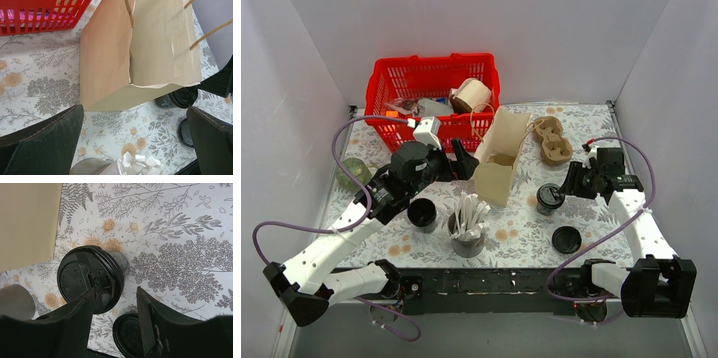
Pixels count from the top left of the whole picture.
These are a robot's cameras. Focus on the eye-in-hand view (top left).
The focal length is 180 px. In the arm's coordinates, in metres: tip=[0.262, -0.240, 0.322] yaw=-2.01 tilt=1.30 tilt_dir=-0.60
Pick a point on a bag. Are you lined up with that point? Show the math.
Bag: at (140, 41)
Going straight down, the gripper lands at: (67, 139)
Gap right in the image: about 0.106 m
Gap up in the image: about 0.213 m
Image right, in the arm's axes = (cos(yaw), sin(yaw)) = (cos(-2.01), sin(-2.01)) = (-0.425, -0.905)
Image up, in the arm's axes = (-sin(yaw), cos(yaw)) = (0.905, -0.425)
Move = gap right * image right + gap up * image up = 0.106 * (-0.425, -0.905) + 0.213 * (0.905, -0.425) = (0.148, -0.186) m
New position = tip + move = (0.262, -0.240) + (0.148, -0.186) = (0.410, -0.426) m
Distance to move = sqrt(0.148^2 + (-0.186)^2) = 0.238 m
Lined up (within 0.02 m)? 0.238 >= 0.02, so no
